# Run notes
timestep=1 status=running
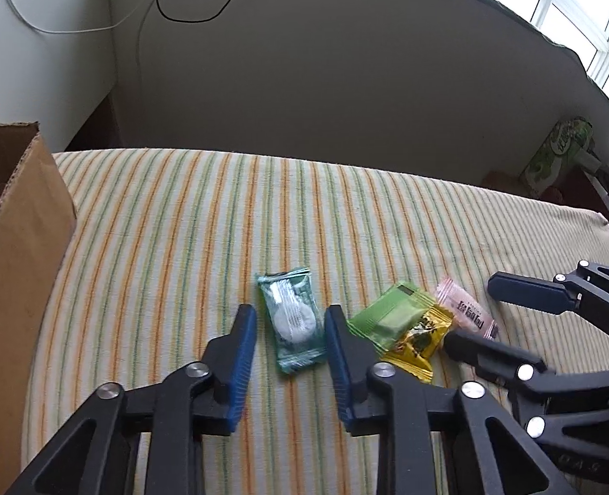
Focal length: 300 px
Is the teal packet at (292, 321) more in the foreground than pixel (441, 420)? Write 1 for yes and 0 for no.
0
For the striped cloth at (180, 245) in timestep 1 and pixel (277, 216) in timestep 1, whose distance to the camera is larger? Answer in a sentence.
Of the pair the striped cloth at (180, 245) in timestep 1 and pixel (277, 216) in timestep 1, the one farther out is pixel (277, 216) in timestep 1.
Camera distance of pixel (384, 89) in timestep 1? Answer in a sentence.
The distance from the camera to pixel (384, 89) in timestep 1 comes out to 51.3 centimetres.
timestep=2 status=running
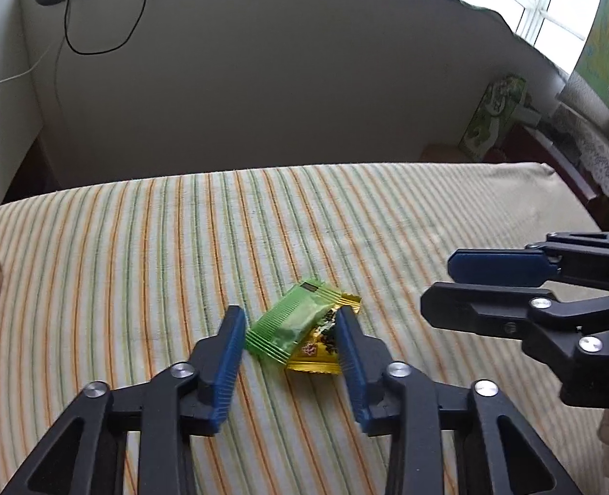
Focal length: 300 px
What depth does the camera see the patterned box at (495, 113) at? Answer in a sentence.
The distance from the camera to the patterned box at (495, 113) is 66.0 centimetres.
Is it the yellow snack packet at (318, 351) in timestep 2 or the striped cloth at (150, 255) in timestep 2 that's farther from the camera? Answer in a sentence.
Between the striped cloth at (150, 255) in timestep 2 and the yellow snack packet at (318, 351) in timestep 2, the one that lies farther from the camera is the striped cloth.
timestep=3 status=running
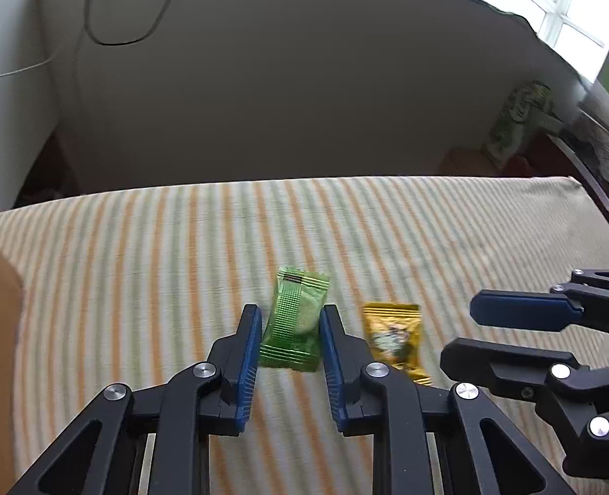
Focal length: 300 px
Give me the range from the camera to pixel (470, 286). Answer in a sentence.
From where the picture was taken, pixel (470, 286) is about 16.1 centimetres away.
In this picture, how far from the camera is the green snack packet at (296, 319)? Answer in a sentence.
From the viewpoint of this photo, the green snack packet at (296, 319) is 12.3 centimetres away.
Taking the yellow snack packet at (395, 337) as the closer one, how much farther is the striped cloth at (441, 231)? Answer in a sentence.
The additional distance from the camera to the striped cloth at (441, 231), beyond the yellow snack packet at (395, 337), is 5.6 centimetres.
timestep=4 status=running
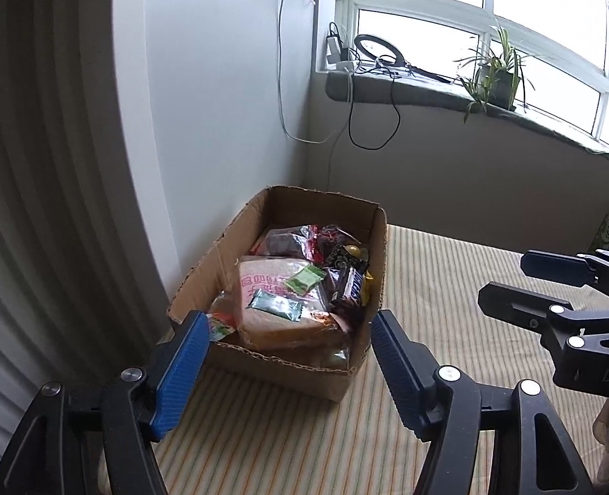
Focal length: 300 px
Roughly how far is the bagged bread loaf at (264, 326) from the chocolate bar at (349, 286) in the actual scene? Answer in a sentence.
Between the bagged bread loaf at (264, 326) and the chocolate bar at (349, 286), the distance is 9.6 centimetres.
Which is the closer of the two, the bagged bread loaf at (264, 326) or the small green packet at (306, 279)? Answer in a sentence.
Looking at the bagged bread loaf at (264, 326) and the small green packet at (306, 279), the camera sits closer to the bagged bread loaf.
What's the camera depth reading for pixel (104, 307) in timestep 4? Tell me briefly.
The camera depth at pixel (104, 307) in timestep 4 is 33.3 centimetres.
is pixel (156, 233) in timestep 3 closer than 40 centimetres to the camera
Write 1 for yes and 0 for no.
1
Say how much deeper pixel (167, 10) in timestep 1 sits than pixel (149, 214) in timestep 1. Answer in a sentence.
Behind pixel (149, 214) in timestep 1, at a greater camera distance, sits pixel (167, 10) in timestep 1, by 20.0 centimetres.
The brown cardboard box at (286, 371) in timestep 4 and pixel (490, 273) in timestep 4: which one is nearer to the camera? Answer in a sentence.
Depth-wise, of the brown cardboard box at (286, 371) in timestep 4 and pixel (490, 273) in timestep 4, the nearer is the brown cardboard box at (286, 371) in timestep 4.
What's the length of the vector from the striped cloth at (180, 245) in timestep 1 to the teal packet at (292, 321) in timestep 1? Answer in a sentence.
The straight-line distance between the striped cloth at (180, 245) in timestep 1 and the teal packet at (292, 321) in timestep 1 is 6.6 centimetres.
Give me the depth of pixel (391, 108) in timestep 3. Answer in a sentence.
The distance from the camera to pixel (391, 108) in timestep 3 comes out to 59.2 centimetres.
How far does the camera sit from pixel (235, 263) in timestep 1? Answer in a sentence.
The image puts pixel (235, 263) in timestep 1 at a depth of 13.9 centimetres.
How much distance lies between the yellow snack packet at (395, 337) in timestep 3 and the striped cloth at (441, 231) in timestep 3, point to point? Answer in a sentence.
The striped cloth at (441, 231) in timestep 3 lies at a distance from the yellow snack packet at (395, 337) in timestep 3 of about 9.0 centimetres.
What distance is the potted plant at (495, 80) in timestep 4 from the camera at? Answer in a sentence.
The distance from the camera to the potted plant at (495, 80) in timestep 4 comes out to 58.0 centimetres.
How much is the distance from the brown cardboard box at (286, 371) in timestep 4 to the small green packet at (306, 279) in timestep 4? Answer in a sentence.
The straight-line distance between the brown cardboard box at (286, 371) in timestep 4 and the small green packet at (306, 279) in timestep 4 is 10.9 centimetres.
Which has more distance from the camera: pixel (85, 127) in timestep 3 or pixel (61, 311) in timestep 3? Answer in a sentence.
Ranking pixel (61, 311) in timestep 3 and pixel (85, 127) in timestep 3 by depth, the farther comes out as pixel (85, 127) in timestep 3.
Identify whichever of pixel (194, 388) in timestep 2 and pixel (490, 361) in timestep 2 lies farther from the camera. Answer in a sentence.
Measured from the camera, the farther of pixel (194, 388) in timestep 2 and pixel (490, 361) in timestep 2 is pixel (490, 361) in timestep 2.
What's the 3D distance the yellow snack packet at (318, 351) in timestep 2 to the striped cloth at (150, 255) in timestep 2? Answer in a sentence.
The estimated distance from the striped cloth at (150, 255) in timestep 2 to the yellow snack packet at (318, 351) in timestep 2 is 9.7 centimetres.
